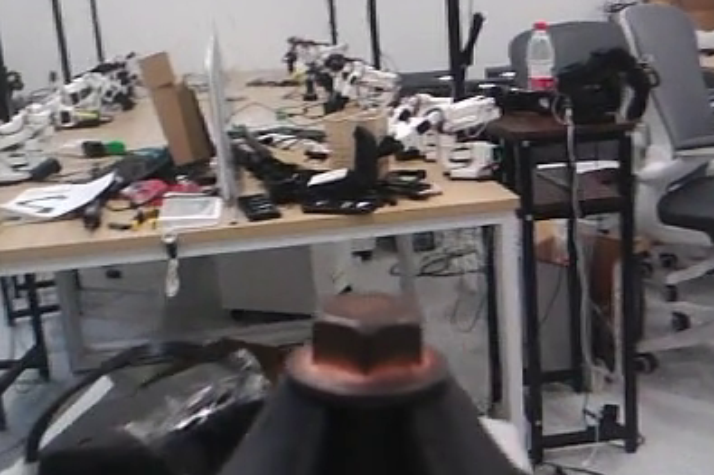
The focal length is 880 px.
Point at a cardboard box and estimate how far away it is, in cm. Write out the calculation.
Location: (178, 109)
Endpoints: (157, 55), (197, 161)
Apparent size = √((197 − 157)² + (161 − 55)²) = 113 px
True size ≈ 28.7 cm
Distance from the camera = focal length × true size ÷ apparent size = 880 × 28.7 ÷ 113 = 223.5 cm
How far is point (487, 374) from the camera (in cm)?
268.1
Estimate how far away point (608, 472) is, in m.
2.171
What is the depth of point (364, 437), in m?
0.102
